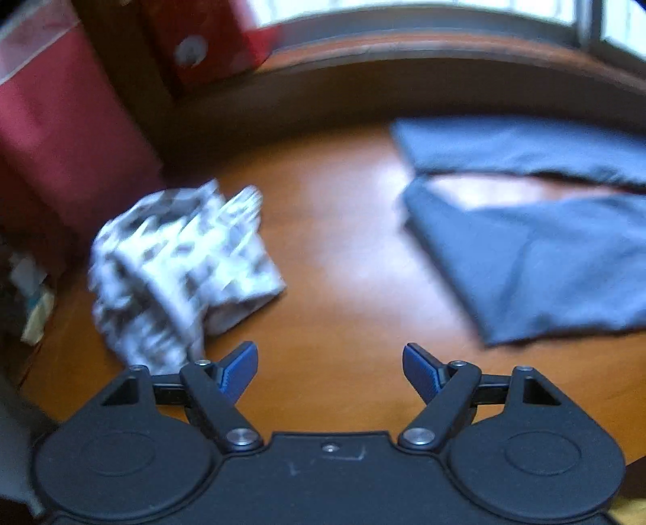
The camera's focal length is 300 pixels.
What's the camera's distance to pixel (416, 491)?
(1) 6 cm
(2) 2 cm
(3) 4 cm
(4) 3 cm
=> 3
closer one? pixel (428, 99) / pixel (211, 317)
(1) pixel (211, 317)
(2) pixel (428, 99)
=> 1
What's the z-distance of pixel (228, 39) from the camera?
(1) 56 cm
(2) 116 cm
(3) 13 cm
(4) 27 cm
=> 4
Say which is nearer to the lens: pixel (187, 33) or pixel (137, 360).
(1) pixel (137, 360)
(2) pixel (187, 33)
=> 1
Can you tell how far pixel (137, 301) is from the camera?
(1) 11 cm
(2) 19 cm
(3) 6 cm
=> 2
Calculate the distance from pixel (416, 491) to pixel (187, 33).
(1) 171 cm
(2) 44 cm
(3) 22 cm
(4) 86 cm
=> 2
